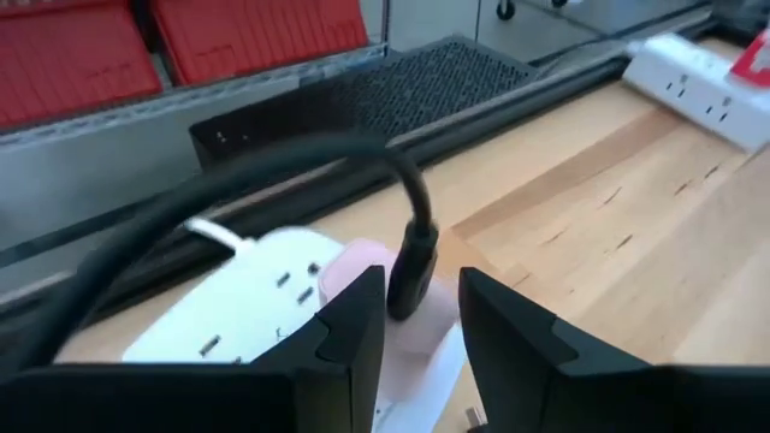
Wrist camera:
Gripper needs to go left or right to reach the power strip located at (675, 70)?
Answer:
Right
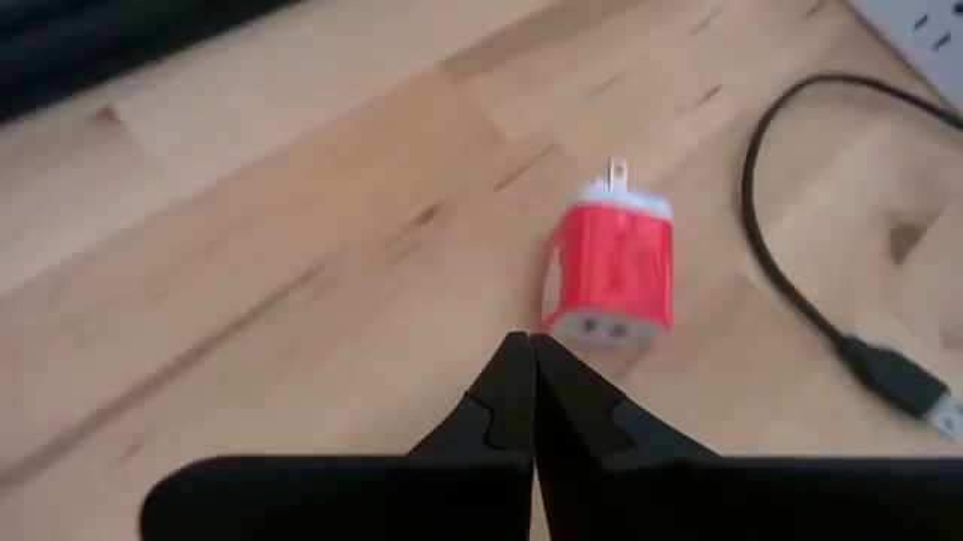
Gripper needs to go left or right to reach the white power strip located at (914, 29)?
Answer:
Right
